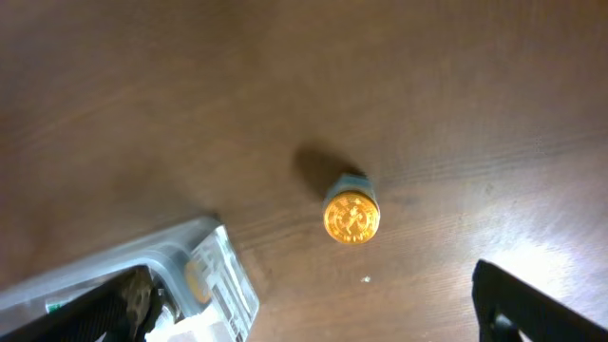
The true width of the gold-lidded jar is 0.038 meters.
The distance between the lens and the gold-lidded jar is 0.219 meters.
